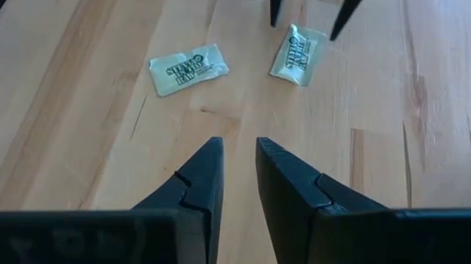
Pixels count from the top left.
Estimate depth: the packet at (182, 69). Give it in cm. Somewhere near 24 centimetres.
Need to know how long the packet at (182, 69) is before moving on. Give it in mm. Roughly 61 millimetres.
